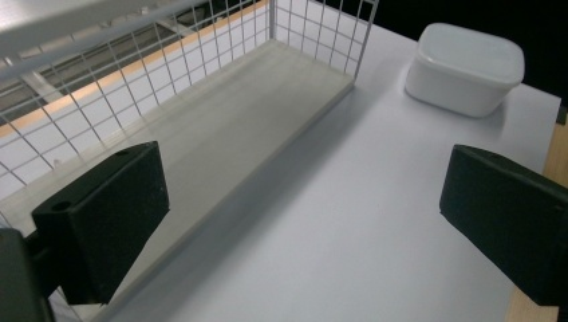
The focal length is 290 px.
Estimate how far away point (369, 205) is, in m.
0.30
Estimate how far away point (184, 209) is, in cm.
26.6
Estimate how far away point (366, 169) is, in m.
0.32
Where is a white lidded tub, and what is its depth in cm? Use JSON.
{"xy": [465, 66], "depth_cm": 34.2}
